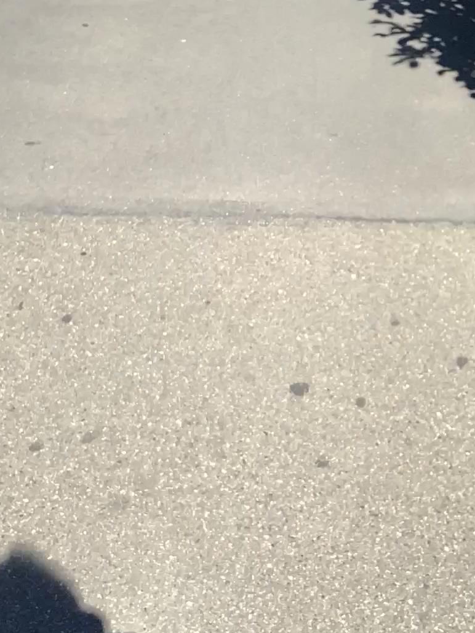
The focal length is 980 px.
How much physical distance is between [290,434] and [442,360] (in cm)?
40

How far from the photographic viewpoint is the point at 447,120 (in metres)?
3.05

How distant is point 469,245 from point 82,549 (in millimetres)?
1281

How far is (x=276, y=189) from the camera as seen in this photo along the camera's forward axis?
8.63ft

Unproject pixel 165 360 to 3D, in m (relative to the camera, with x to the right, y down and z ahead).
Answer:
(-0.15, 0.09, 2.03)

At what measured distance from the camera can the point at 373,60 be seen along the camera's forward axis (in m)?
3.47

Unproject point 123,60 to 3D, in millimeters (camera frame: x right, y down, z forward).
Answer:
(-402, -903, 3437)

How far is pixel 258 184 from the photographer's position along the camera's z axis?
2650 millimetres

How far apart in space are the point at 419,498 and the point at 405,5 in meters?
2.81

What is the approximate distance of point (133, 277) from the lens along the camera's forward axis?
229 cm

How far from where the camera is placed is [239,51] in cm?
353

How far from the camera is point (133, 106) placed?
3090mm

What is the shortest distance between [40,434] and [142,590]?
41 centimetres

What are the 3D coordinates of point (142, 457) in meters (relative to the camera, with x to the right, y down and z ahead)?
(-0.17, 0.25, 1.80)

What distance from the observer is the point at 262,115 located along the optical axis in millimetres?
3048

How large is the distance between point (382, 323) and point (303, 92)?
1.31 metres

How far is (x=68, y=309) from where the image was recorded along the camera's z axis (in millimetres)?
2170
